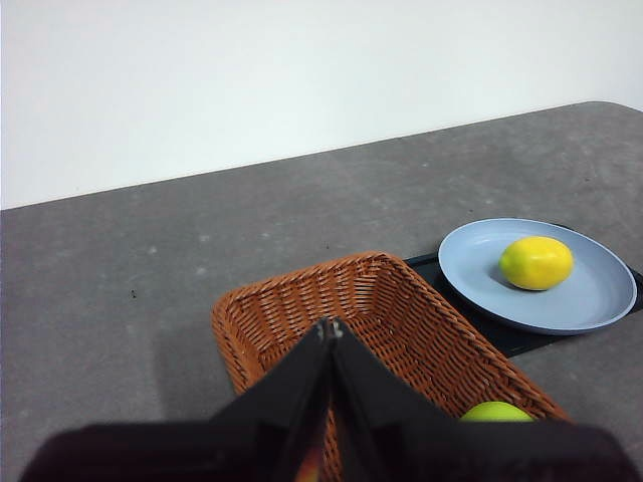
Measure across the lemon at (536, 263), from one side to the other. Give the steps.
Physical size ~ 5.8 cm
Opposite edges: (536, 236), (536, 290)
Size in the image = 290 - 236 = 54 px
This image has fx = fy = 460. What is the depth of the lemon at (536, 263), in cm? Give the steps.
Distance from the camera = focal length * physical size / size in the image = 460 * 5.8 / 54 = 49.4 cm
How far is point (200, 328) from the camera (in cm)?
47.1
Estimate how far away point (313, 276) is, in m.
0.449
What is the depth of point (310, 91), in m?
0.779
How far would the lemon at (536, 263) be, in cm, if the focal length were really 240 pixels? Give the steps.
Distance from the camera = focal length * physical size / size in the image = 240 * 5.8 / 54 = 25.8 cm
